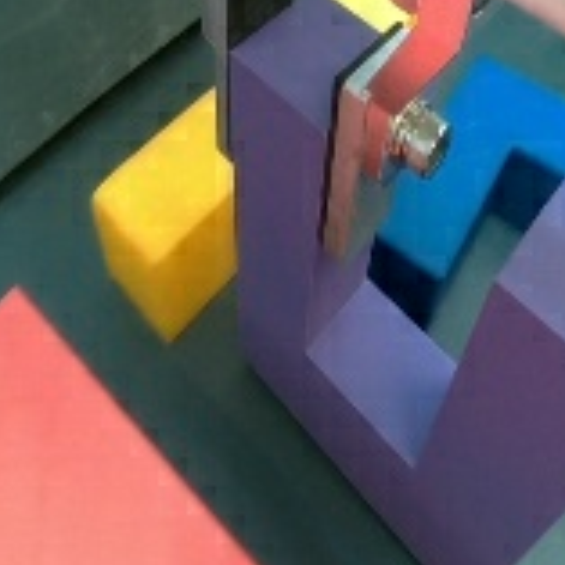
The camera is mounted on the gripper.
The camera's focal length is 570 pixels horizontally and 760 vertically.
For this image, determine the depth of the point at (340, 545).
184 millimeters
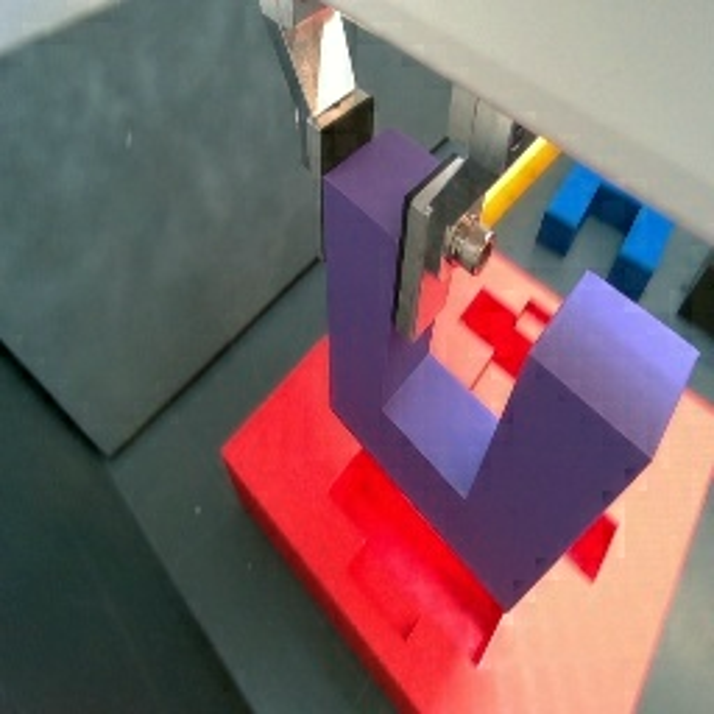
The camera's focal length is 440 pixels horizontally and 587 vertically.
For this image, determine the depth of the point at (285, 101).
394 millimeters
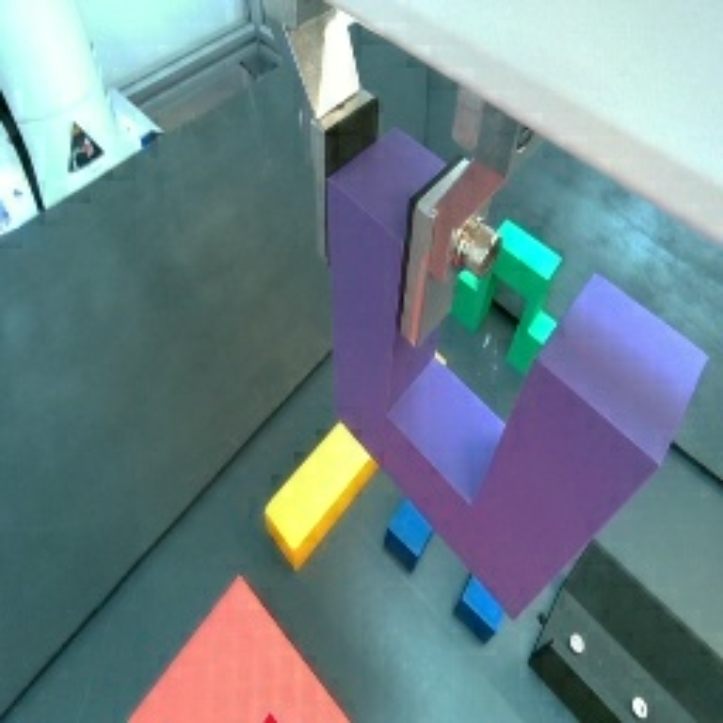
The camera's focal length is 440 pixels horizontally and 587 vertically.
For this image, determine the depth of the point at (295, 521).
352 millimeters
